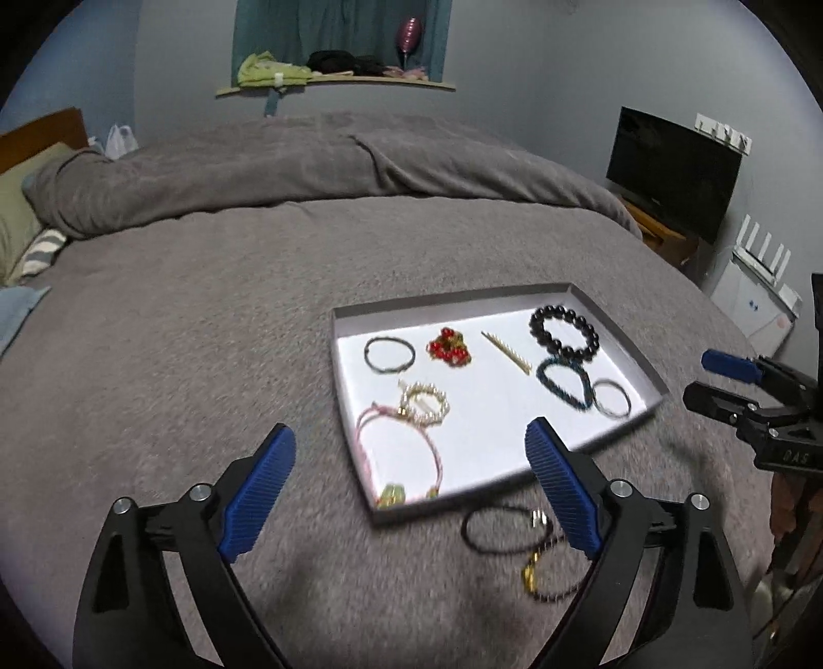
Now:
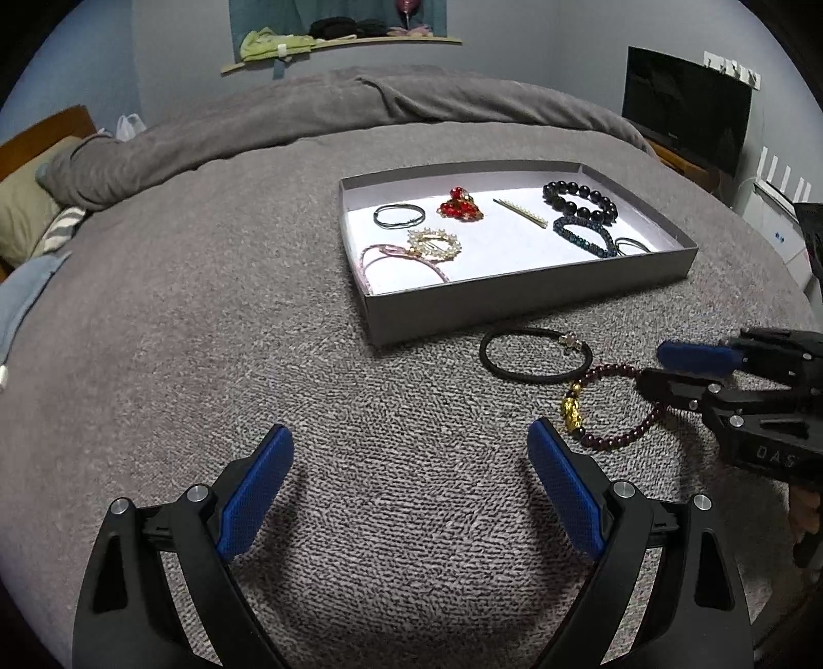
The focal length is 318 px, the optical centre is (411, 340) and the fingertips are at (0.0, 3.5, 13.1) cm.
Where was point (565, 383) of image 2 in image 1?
[527, 552]
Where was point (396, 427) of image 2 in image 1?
[396, 592]
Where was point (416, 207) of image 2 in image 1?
[406, 343]
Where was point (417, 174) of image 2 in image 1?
[408, 305]
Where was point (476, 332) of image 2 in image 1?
[459, 507]
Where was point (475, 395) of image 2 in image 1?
[456, 566]
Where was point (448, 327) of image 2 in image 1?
[437, 508]
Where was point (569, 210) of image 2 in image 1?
[554, 347]
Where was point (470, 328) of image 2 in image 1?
[455, 505]
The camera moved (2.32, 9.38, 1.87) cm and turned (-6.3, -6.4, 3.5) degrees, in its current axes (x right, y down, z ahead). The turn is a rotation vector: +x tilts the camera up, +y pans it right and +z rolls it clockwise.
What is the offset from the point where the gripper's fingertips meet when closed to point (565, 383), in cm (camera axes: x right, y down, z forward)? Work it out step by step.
Same point in image 1: (527, 552)
Lens distortion: too large to triangulate
Depth by eye ≈ 15.1 cm
Right of the camera ≈ 8.0 cm
Down from the camera ≈ 2.3 cm
Offset = (right, down, depth) − fingertips = (8.0, 2.3, 15.1) − (0.0, 3.5, 13.1) = (8.0, -1.2, 2.0) cm
Would closing now pinch that exact spot? no
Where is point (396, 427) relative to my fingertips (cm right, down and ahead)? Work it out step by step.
Same point in image 1: (396, 592)
Lens distortion: too large to triangulate
Depth by eye ≈ 14.2 cm
Right of the camera = (x − centre x) × depth ÷ focal length = (396 − 411) × 14.2 ÷ 318 = -0.7 cm
Down from the camera = (y − centre y) × depth ÷ focal length = (427 − 340) × 14.2 ÷ 318 = 3.9 cm
Offset = (right, down, depth) − fingertips = (-0.7, 3.9, 14.2) − (0.0, 3.5, 13.1) = (-0.7, 0.4, 1.1) cm
Would closing now pinch that exact spot? maybe
